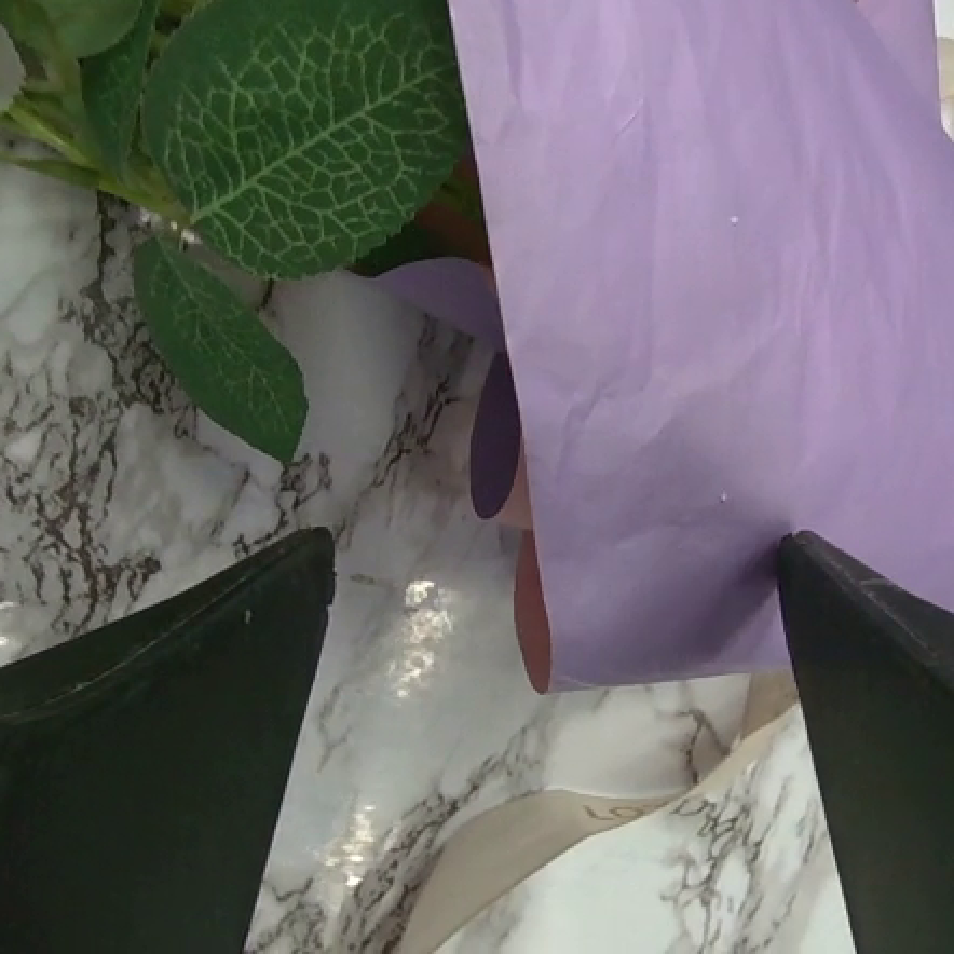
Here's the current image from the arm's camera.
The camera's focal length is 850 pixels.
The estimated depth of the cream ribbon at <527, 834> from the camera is 22.2 cm.
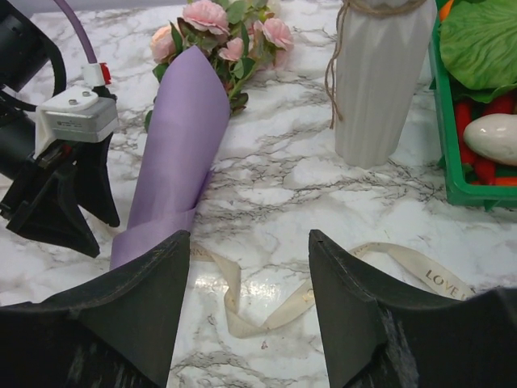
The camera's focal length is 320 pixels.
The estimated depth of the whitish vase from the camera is 26.7 cm.
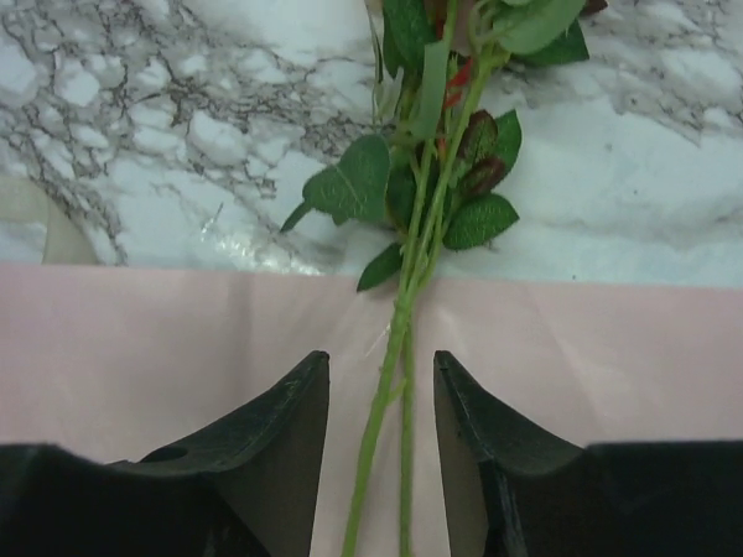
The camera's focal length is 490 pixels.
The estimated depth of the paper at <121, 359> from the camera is 25.8 cm.
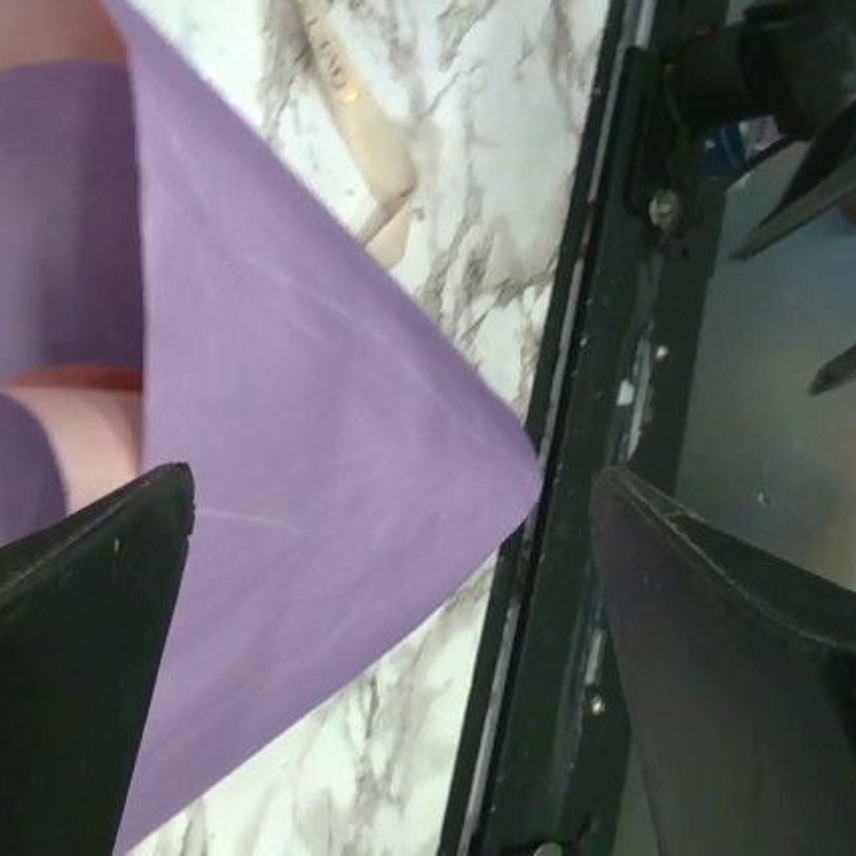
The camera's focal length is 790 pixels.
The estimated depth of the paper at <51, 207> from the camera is 29.8 cm.
